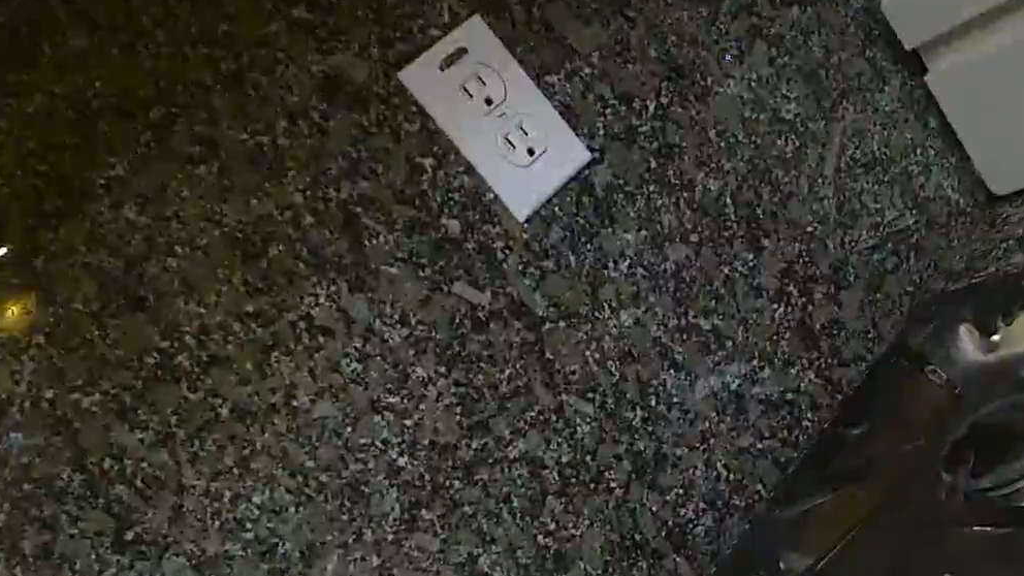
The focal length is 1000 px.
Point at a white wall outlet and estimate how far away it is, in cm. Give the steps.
Position in the image: (468, 80)
Edges: (436, 43), (557, 188)
Span in pixels = sqrt((557 - 436)^2 + (188 - 43)^2) = 189 px
True span ≈ 11.1 cm
Distance from the camera = focal length * true span / span in pixels = 1000 * 11.1 / 189 = 58.7 cm
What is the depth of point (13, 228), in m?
0.476
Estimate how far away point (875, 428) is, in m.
0.592
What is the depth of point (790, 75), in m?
0.708
